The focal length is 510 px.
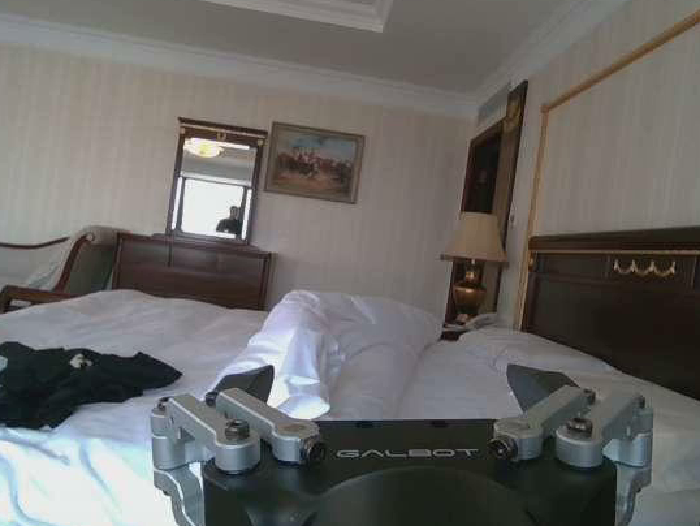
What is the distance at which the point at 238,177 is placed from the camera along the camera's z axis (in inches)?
169.35

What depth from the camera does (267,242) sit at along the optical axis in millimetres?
4360

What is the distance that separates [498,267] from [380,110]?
1844mm

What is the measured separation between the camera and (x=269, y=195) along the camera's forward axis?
14.276 ft

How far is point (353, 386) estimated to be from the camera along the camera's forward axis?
1.04m

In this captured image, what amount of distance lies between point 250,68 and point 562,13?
252.8 cm

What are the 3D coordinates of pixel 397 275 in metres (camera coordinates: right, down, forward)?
(0.413, 0.107, 4.447)

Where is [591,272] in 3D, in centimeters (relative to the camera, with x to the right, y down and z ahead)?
(103.4, 4.2, 216.5)

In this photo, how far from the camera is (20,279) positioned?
3.90m

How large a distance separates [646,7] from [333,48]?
2286 mm

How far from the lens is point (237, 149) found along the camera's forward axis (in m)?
4.29

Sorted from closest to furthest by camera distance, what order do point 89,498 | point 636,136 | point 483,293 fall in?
point 89,498 < point 636,136 < point 483,293

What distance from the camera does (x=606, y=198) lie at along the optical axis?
2.20 m

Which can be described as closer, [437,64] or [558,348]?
[558,348]

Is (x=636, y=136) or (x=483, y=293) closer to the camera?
(x=636, y=136)

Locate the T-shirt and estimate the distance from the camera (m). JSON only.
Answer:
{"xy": [64, 380], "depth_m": 0.957}

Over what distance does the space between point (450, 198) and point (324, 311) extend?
3.45 meters

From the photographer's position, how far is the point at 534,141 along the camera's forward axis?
10.053 ft
